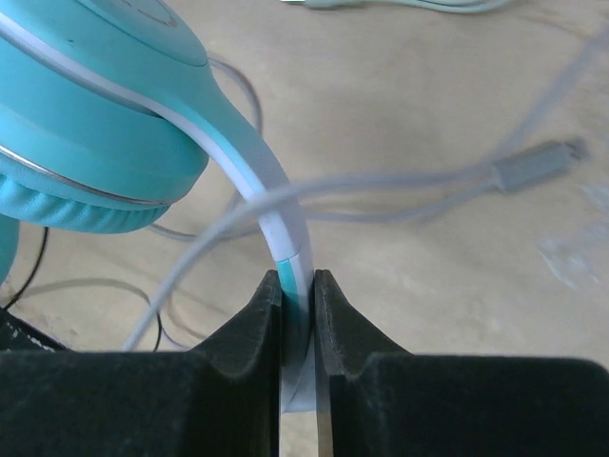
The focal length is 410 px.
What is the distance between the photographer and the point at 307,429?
311 millimetres

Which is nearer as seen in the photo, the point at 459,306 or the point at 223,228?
the point at 459,306

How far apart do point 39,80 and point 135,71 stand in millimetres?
19

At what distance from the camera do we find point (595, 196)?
0.738 ft

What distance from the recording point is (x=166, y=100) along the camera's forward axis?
9.3 centimetres

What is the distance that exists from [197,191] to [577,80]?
24.3 cm

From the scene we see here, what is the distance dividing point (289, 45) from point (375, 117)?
0.071 metres

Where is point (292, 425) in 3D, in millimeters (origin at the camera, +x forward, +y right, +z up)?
(315, -9, -152)

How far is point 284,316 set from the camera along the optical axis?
11.0 cm

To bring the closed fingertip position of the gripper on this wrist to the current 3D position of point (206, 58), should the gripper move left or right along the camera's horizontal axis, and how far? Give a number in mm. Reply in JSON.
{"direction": "left", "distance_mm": 24}

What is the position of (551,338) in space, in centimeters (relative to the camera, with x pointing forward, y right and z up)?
(24.5, 14.8, -6.6)

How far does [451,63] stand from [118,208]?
20.5 centimetres

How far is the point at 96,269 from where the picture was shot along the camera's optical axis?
1.133ft

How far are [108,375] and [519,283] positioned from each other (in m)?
0.258

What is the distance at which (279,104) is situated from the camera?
0.270 m

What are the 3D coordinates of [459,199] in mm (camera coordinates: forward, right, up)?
(247, 92, 17)

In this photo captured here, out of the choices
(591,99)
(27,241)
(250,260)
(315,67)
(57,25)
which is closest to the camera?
(57,25)

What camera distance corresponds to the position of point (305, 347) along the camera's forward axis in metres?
0.117

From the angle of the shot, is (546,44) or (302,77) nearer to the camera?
(546,44)

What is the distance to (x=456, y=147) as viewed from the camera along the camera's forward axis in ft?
0.794

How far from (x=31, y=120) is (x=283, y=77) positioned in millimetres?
202

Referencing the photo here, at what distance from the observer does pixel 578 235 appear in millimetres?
231

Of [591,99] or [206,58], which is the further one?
[591,99]

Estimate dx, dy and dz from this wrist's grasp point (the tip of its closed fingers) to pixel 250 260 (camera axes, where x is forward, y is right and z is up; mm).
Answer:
(149, -37, -5)

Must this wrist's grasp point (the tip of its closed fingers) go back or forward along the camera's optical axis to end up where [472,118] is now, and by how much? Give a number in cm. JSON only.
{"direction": "forward", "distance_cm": 8.7}

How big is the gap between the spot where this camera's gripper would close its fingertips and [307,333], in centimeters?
3.5

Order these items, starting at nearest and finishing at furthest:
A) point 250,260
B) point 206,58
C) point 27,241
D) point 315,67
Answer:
1. point 206,58
2. point 315,67
3. point 250,260
4. point 27,241
